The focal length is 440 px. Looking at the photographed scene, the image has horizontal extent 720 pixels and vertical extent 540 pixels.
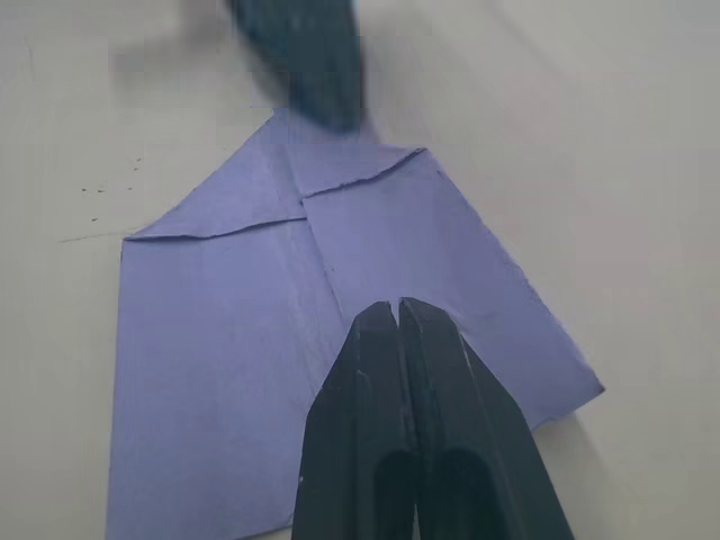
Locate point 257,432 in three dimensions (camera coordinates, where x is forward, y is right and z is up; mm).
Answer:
(94, -22, -36)

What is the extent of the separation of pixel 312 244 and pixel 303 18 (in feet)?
0.244

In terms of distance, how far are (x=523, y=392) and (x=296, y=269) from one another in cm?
6.2

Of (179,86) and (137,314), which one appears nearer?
(137,314)

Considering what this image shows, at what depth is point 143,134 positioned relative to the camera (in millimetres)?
146

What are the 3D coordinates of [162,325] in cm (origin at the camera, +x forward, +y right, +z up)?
(10.6, -4.8, -1.4)

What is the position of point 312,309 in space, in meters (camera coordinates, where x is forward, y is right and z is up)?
(0.110, -0.012, -0.011)

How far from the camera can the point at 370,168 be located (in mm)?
134

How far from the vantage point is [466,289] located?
0.112m

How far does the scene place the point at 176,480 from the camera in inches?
3.47

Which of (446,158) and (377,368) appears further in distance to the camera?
(446,158)

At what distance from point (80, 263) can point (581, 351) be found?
0.433 feet

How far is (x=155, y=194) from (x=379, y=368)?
9.9cm

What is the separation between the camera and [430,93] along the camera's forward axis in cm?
16.0

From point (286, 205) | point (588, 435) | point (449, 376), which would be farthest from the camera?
point (286, 205)

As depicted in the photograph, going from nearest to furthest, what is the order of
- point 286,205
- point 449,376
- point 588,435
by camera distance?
point 449,376
point 588,435
point 286,205

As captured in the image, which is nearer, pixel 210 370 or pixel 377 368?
pixel 377 368

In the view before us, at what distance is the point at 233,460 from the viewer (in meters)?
0.091

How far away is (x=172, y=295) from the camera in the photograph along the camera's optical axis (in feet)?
0.365

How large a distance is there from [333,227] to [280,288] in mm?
23

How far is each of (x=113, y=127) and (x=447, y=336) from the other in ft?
0.445

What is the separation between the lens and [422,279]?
11.5 cm

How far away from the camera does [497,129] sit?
153 millimetres
